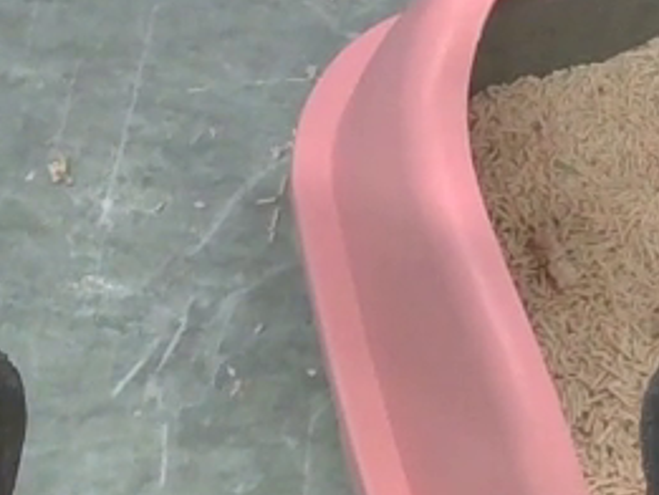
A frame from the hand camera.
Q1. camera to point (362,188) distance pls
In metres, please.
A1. Around 0.295 m

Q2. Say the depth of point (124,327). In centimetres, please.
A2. Around 37.0 cm

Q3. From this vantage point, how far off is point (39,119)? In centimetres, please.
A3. Around 39.3 cm

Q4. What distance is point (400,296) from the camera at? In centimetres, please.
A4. Around 28.3 cm

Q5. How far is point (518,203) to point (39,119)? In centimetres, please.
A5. Around 17.2 cm

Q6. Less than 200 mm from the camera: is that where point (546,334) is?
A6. No

